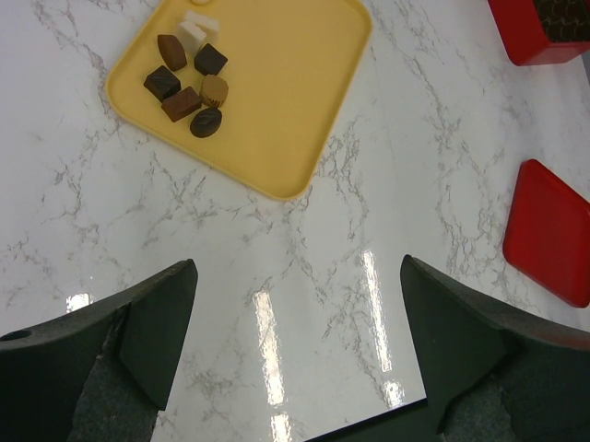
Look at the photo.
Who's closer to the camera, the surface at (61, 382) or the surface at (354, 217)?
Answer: the surface at (61, 382)
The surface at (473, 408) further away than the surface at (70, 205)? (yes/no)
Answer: no
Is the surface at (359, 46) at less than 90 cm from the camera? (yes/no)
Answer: yes
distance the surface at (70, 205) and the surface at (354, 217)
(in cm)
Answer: 28.7 cm
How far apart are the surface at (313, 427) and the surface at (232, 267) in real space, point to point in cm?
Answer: 18.0 cm
